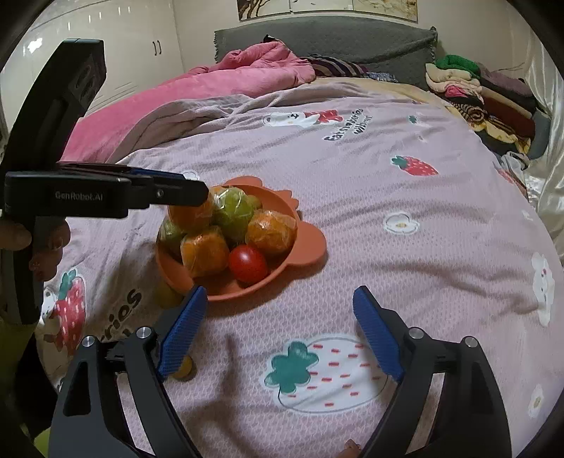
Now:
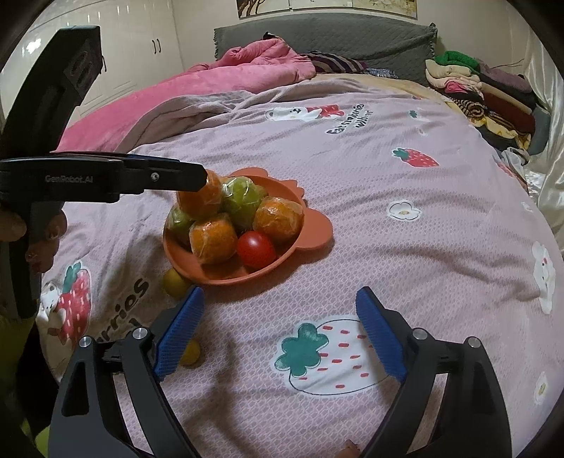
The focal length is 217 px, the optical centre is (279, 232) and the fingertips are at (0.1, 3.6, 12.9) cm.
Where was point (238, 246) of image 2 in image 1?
[229, 260]
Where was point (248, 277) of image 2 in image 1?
[238, 294]
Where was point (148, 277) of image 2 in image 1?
[141, 287]
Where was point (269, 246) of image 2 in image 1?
[261, 260]
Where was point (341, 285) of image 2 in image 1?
[333, 303]
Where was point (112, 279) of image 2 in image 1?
[106, 288]
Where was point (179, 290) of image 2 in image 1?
[171, 303]
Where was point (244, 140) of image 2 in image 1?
[240, 146]
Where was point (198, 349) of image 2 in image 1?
[190, 362]
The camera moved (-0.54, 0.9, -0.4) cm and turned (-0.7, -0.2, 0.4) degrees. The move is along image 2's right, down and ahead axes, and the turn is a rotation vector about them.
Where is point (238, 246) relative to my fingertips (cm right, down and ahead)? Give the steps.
Same point in image 1: (229, 260)
Lens distortion: small
With the camera's turn undone = (229, 260) rotated by (0.7, 0.2, -0.4) degrees = (230, 258)
Parallax in y = 258 − 246 = 12 px
Pixels from centre = 258 − 232 = 26 px
Depth = (focal length × move down − pixels from centre × move ahead) / parallax = (217 × 0.9 − 26 × (-0.4)) / 12 = (195.3 − (-10.4)) / 12 = 205.7 / 12 = 17.1 cm
Right of the camera = (x − centre x) × depth / focal length = (238 − 279) × 17.1 / 217 = -3.2 cm
Down from the camera = (y − centre y) × depth / focal length = (246 − 232) × 17.1 / 217 = 1.1 cm
Offset = (right, down, depth) − fingertips = (-3.2, 1.1, 17.1) − (0.1, 3.6, 12.9) = (-3.3, -2.5, 4.2) cm
Is that point where the fingertips would close? no
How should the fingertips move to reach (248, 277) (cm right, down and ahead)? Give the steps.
Same point in image 1: (238, 294)
Lens distortion: too large to triangulate
Depth ≈ 14.1 cm
Right of the camera = (x − centre x) × depth / focal length = (248 − 279) × 14.1 / 217 = -2.0 cm
Down from the camera = (y − centre y) × depth / focal length = (277 − 232) × 14.1 / 217 = 2.9 cm
Offset = (right, down, depth) − fingertips = (-2.0, 2.9, 14.1) − (0.1, 3.6, 12.9) = (-2.1, -0.7, 1.2) cm
Is that point where the fingertips would close? maybe
